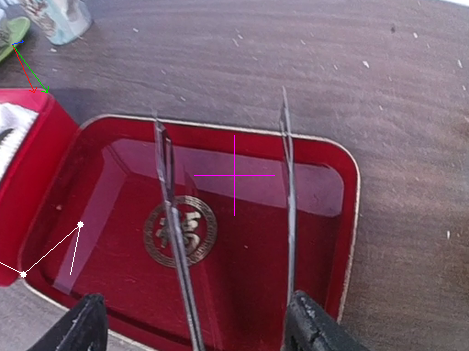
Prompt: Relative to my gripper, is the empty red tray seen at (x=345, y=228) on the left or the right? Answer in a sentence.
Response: Measured against the claw, the empty red tray seen at (x=345, y=228) lies right.

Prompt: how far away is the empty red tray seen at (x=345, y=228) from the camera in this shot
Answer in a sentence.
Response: The empty red tray seen at (x=345, y=228) is at a depth of 185 millimetres.

